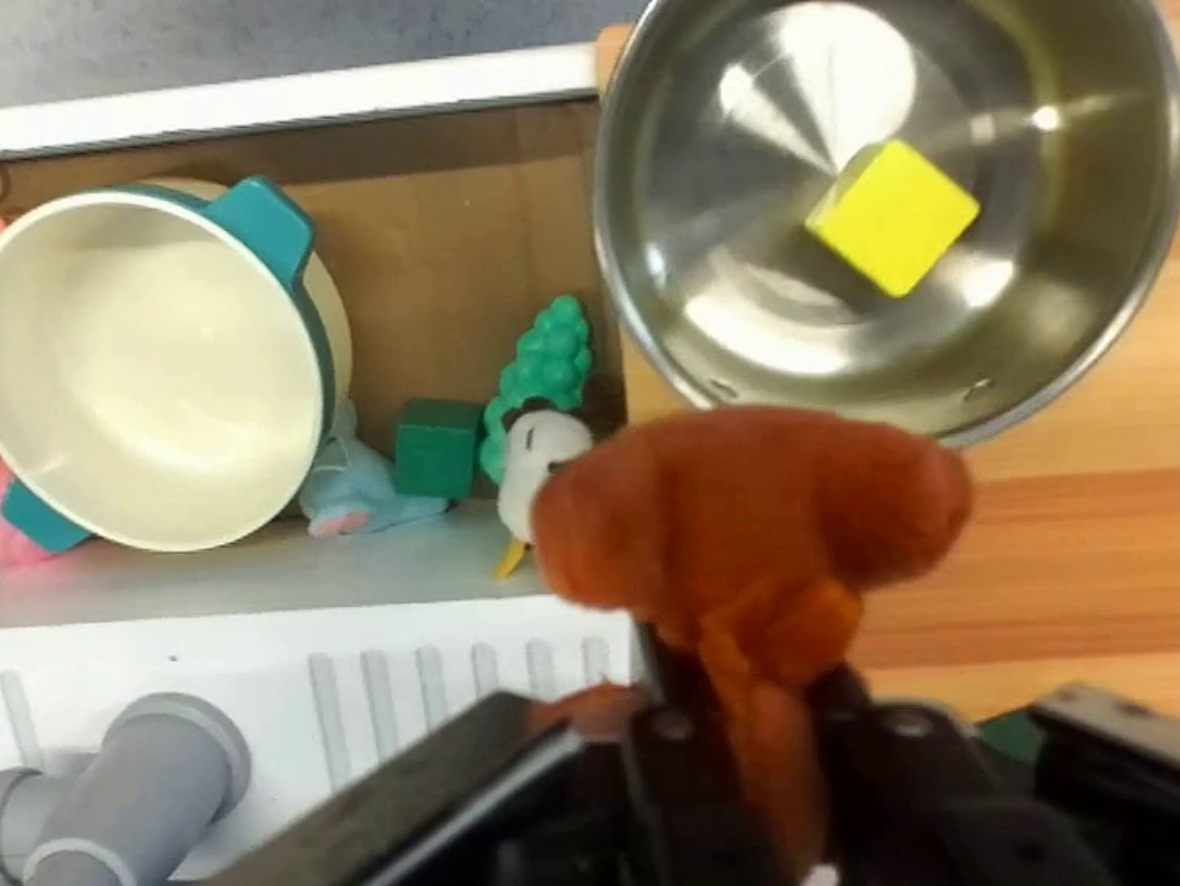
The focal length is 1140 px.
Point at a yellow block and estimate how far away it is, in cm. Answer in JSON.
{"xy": [895, 220], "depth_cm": 31.3}
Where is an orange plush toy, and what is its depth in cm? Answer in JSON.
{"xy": [750, 506], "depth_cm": 14.7}
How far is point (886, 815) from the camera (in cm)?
11.6
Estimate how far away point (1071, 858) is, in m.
0.097
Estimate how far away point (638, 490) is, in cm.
14.8
